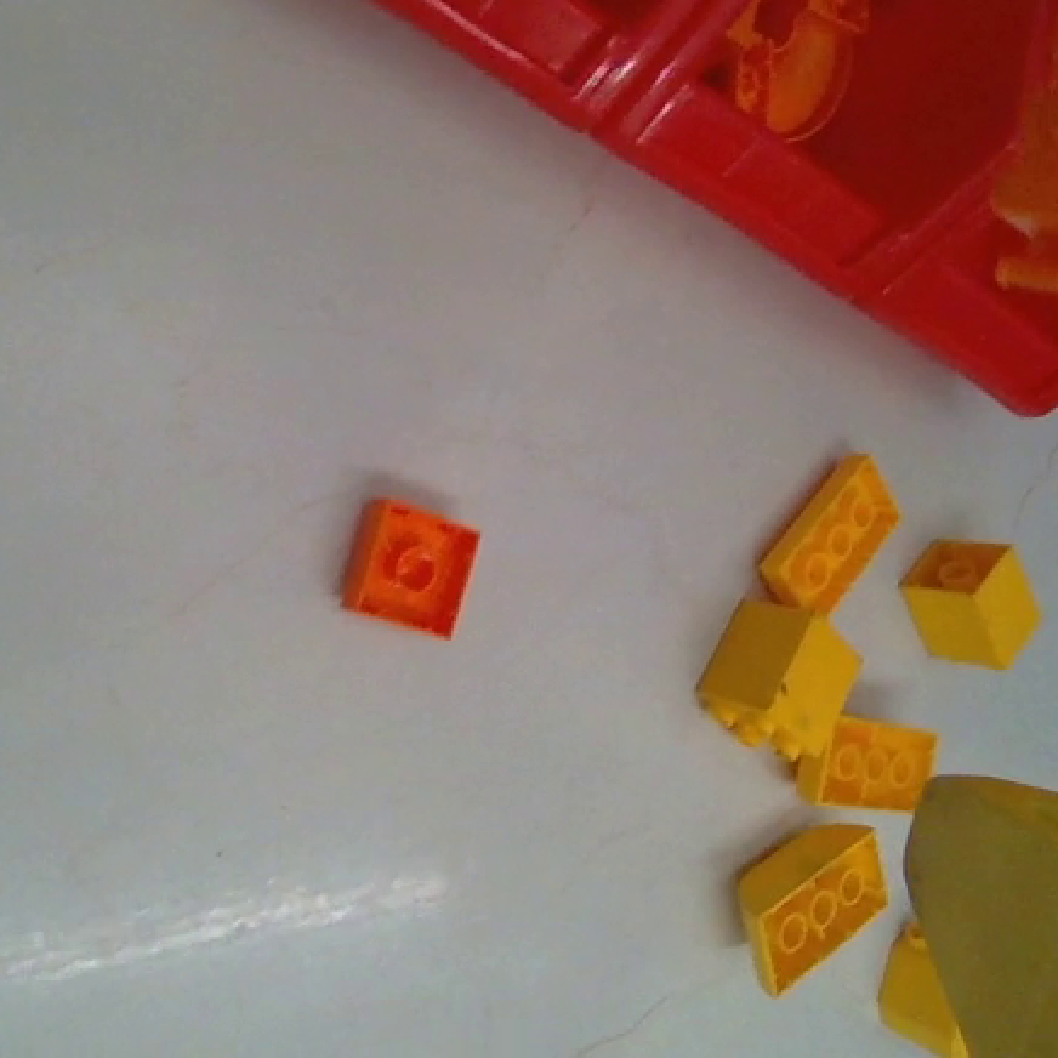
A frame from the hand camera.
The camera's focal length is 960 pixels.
<question>The small orange brick — how wide is it in reality? A rough figure will do.</question>
<answer>approximately 3 centimetres</answer>
<question>Along the viewing direction, how far away is the small orange brick? A rough figure will do.</question>
<answer>approximately 26 centimetres</answer>
